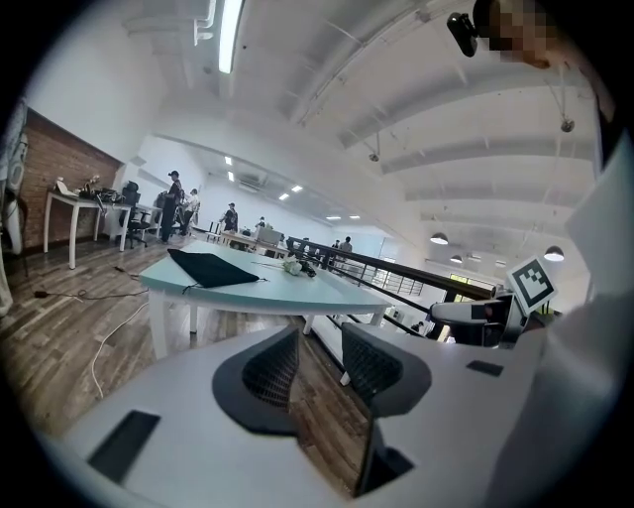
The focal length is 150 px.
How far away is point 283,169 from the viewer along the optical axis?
272.0 cm

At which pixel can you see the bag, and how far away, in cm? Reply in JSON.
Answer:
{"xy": [210, 268], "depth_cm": 49.3}

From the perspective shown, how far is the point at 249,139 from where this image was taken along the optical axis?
2.30 metres

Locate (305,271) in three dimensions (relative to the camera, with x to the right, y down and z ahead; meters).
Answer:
(-0.090, 0.132, 1.066)

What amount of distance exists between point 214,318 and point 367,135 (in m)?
3.88

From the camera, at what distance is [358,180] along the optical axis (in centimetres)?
363.3

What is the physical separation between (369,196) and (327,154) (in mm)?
1657

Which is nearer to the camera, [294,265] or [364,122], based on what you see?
[294,265]

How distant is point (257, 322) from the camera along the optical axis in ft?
4.70

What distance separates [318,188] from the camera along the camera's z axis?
3.15m

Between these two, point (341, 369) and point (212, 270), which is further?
point (341, 369)

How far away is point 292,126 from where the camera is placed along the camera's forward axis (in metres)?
2.60

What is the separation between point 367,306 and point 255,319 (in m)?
1.27

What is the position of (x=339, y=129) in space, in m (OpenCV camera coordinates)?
(0.472, -2.761, 2.758)

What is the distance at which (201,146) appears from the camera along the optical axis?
196.3cm

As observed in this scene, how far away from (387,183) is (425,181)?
1132 millimetres

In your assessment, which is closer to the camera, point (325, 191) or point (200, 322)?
point (200, 322)

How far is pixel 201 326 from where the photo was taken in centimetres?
102.1
